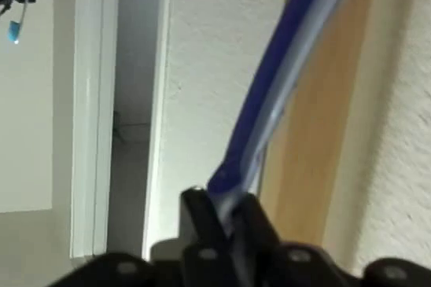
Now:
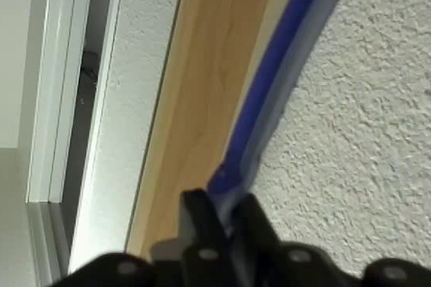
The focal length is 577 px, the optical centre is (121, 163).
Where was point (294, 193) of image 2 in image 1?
out of view
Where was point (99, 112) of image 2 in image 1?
[160, 129]
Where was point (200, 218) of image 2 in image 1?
on the gripper
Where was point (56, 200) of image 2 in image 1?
[101, 253]
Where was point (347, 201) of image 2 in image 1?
out of view
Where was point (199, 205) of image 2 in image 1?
on the gripper
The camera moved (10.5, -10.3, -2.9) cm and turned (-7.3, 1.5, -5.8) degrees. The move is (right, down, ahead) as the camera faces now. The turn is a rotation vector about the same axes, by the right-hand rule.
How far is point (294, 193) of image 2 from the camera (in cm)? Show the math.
Same point in image 1: out of view, so can't triangulate
Depth ≈ 46.6 cm
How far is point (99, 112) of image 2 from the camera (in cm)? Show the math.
Same point in image 1: (160, 129)
Lens distortion: small
With the camera's turn undone = (160, 129) rotated by (7.3, -1.5, 5.8) degrees = (152, 58)
Shift in y = 58 - 112 = -54 px
Pixels from centre = 58 - 163 = -105 px
Depth = (focal length × move down - pixels from centre × move ahead) / shift = (577 × (-10.3) - (-105) × (-2.9)) / (-54) = (-5943.1 - 304.5) / (-54) = -6247.6 / (-54) = 115.7 cm
